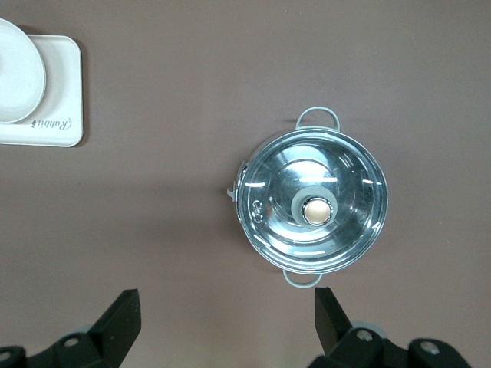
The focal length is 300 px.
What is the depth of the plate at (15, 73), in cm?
58.6
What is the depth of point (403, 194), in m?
0.598
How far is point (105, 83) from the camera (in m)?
0.603
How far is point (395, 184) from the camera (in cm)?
59.7
